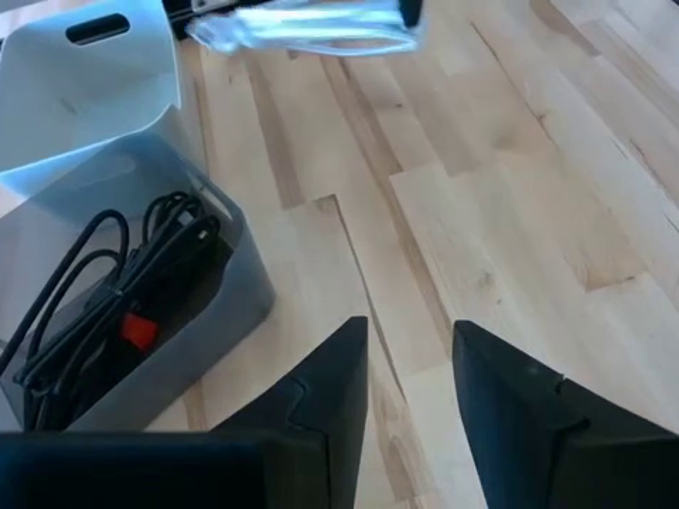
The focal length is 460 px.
Question: Point 177,188 closer than point 624,318?
Answer: nope

Question: need distance point 177,188 to point 624,318
Use cm.
Answer: 32.3 cm

Question: Between point 451,96 and point 17,485, how far is it? Use cm.
Answer: 40.7 cm

Question: Quick one: point 17,485 nearer the lens than point 451,96?
Answer: yep

Question: Give me the depth of point 54,341. Use cm.
Answer: 27.0 cm

Question: Which one is deeper in the image, point 3,450 or point 504,266?
Answer: point 504,266

Question: Not the pixel distance, the real one: how far is point 504,266 from point 54,341? Use cm.
Answer: 27.8 cm

